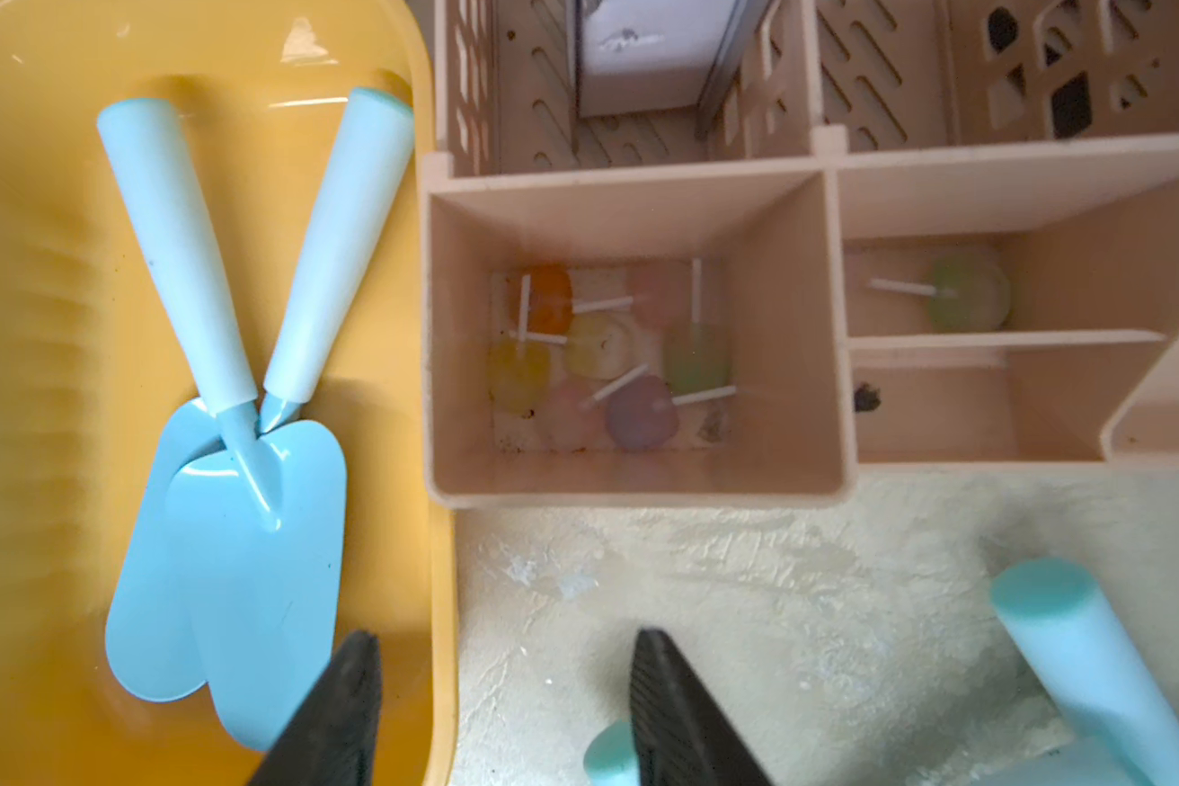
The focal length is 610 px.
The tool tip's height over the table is 4.8 in.
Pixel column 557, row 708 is 0.0 in above the table.
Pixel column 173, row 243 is 1.3 in above the table.
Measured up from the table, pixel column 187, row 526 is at 0.7 in.
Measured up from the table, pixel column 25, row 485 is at 1.2 in.
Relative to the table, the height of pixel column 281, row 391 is 0.7 in.
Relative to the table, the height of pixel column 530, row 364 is 0.6 in.
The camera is 8.7 in above the table.
